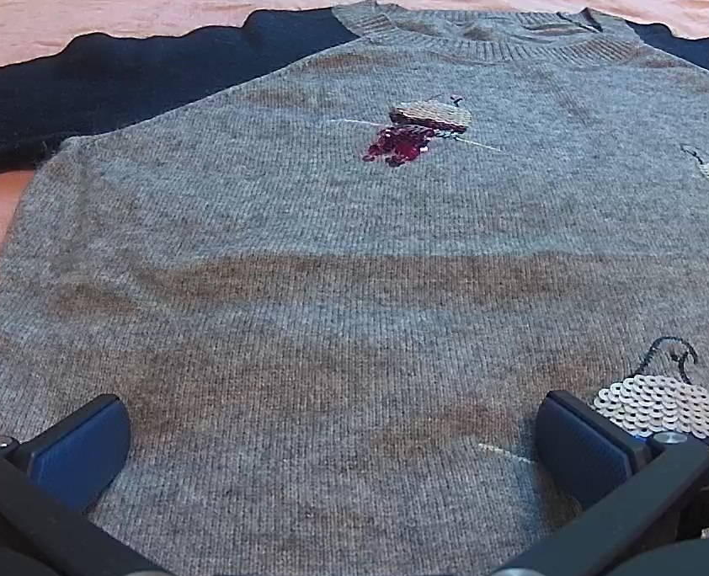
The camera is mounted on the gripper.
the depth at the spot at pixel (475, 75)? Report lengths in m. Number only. 0.309
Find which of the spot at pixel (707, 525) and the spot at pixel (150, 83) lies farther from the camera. spot at pixel (150, 83)
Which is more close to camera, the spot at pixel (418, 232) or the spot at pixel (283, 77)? spot at pixel (418, 232)
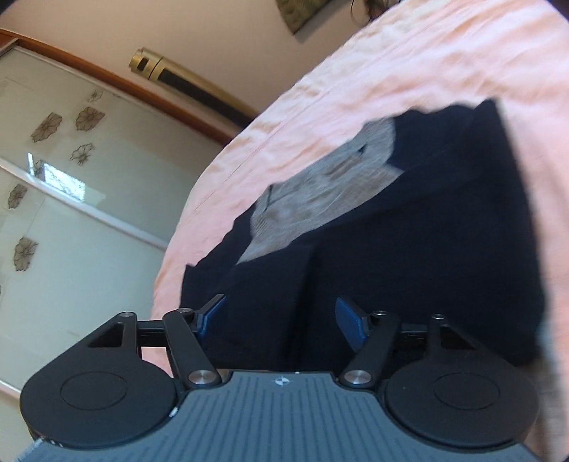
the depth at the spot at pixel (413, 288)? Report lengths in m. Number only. 0.135
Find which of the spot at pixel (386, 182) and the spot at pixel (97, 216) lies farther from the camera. spot at pixel (97, 216)
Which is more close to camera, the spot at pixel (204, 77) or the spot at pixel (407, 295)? spot at pixel (407, 295)
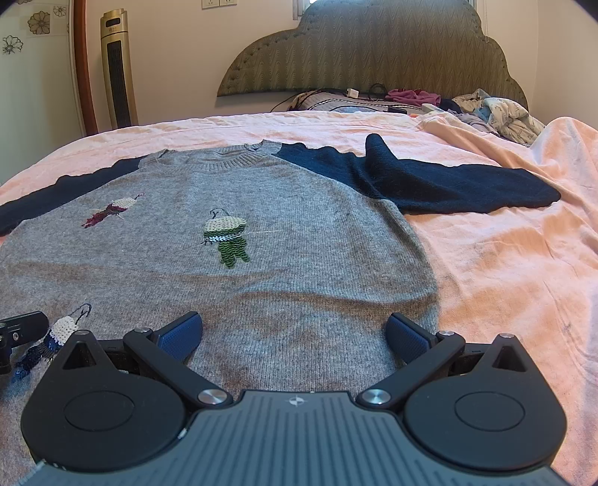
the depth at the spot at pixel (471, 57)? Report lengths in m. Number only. 1.105
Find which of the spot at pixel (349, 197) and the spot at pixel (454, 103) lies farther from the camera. spot at pixel (454, 103)
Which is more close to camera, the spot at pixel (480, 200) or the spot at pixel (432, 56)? spot at pixel (480, 200)
